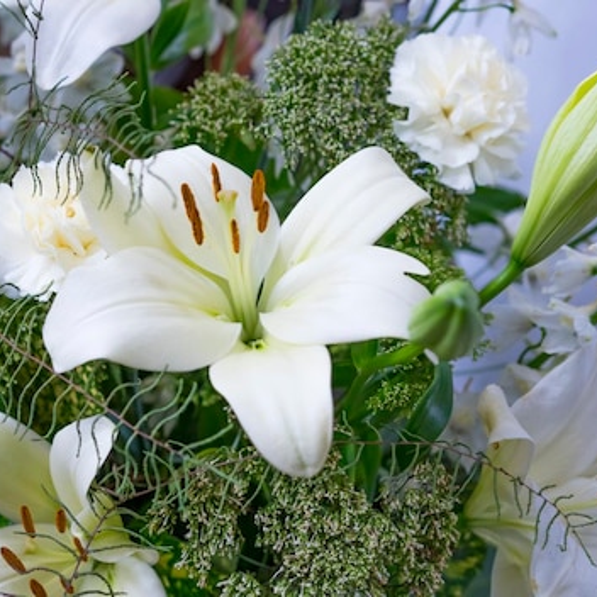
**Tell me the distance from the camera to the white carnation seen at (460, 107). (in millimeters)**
874 mm

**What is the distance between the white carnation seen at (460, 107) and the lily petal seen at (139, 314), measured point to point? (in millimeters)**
211 mm

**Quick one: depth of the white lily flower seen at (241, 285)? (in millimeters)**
808 mm

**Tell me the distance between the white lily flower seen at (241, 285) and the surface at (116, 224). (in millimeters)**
61 mm

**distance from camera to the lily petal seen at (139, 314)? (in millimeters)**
752 mm

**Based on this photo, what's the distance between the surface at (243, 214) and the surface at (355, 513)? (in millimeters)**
135 mm

